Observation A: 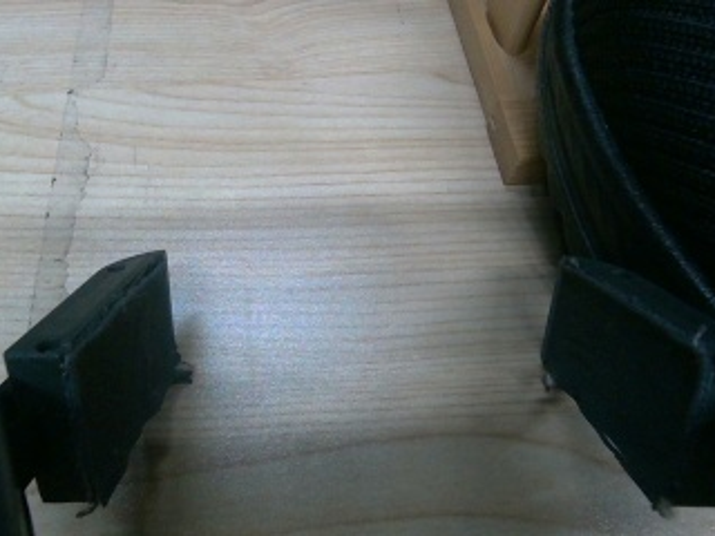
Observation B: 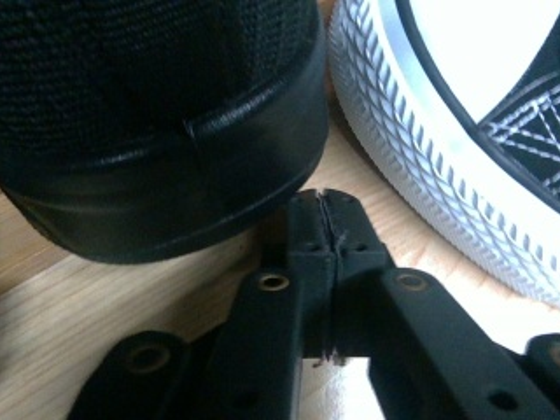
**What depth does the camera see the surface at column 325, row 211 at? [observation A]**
11.6 centimetres

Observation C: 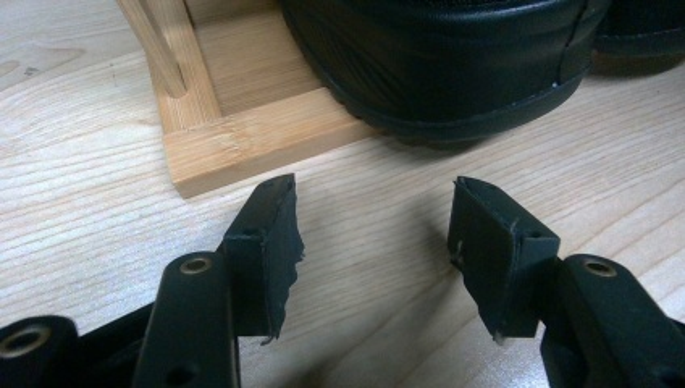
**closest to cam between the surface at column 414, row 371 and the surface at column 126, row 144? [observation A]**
the surface at column 414, row 371

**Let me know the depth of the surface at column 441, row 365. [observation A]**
10.2 centimetres

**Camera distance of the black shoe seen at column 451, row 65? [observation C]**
8.7 centimetres

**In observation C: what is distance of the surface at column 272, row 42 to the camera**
14.5 centimetres

